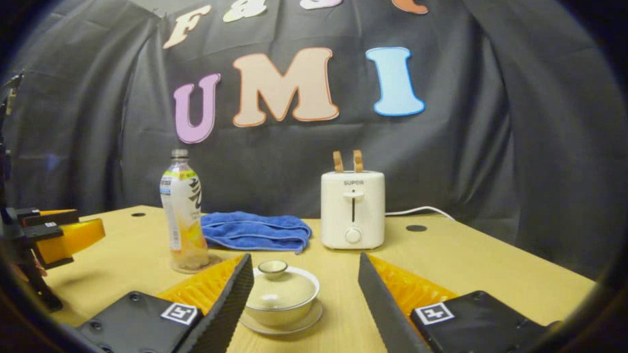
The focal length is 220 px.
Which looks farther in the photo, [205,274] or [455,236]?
[455,236]

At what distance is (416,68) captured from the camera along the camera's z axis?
2.134 feet

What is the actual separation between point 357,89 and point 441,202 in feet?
1.759

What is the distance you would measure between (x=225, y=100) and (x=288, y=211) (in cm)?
56.3

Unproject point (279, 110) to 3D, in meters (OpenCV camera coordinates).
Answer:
(-0.128, -0.275, 0.756)

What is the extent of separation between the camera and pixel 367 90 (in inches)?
27.93

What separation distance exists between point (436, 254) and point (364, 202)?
190 millimetres

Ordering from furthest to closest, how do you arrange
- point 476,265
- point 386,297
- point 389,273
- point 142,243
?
point 142,243 → point 476,265 → point 389,273 → point 386,297

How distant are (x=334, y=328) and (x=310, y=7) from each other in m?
1.274

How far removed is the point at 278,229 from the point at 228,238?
125mm

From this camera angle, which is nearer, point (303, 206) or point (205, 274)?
point (205, 274)

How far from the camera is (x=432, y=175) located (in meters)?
0.634

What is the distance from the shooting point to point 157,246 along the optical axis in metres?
0.375

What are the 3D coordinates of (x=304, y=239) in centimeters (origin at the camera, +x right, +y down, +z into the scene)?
(-2.1, 15.4, 45.1)

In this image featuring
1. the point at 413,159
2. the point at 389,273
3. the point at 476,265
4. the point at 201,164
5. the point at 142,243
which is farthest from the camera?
the point at 201,164

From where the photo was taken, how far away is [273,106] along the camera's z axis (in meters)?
0.757

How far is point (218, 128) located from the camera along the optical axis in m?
0.792

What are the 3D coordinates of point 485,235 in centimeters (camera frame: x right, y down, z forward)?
(41.1, 16.4, 38.6)

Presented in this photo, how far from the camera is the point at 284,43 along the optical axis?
76.7 centimetres

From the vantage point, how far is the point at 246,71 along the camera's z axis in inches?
30.23

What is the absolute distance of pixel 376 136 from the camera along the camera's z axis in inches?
27.80

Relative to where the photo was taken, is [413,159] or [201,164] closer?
[413,159]

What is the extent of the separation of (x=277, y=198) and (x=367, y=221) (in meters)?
0.448
